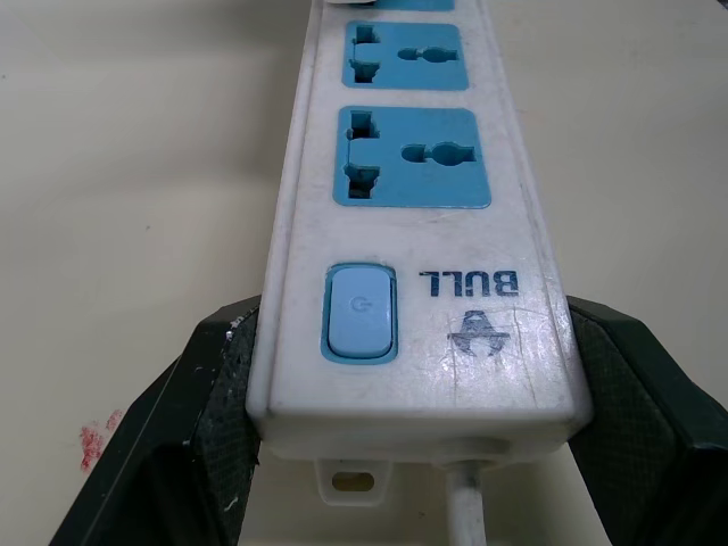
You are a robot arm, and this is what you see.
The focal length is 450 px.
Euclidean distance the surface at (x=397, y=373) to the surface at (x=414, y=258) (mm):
23
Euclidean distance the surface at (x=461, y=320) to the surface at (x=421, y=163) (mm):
40
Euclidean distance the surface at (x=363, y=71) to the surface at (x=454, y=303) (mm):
76
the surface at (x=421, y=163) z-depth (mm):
100
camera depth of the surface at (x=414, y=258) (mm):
86
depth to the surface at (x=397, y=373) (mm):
73
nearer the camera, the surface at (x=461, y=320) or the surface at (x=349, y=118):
surface at (x=461, y=320)
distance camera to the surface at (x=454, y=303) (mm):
80
